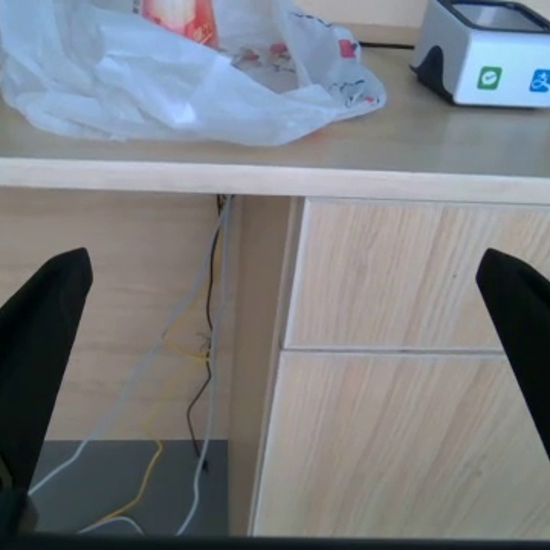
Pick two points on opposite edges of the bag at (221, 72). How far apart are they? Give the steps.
Physical size ≈ 27.9 cm
Endpoints: (0, 72), (370, 72)
Apparent size = 370 − 0 = 370 px
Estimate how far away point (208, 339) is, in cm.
99.0
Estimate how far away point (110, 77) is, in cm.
25.1
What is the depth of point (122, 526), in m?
1.058
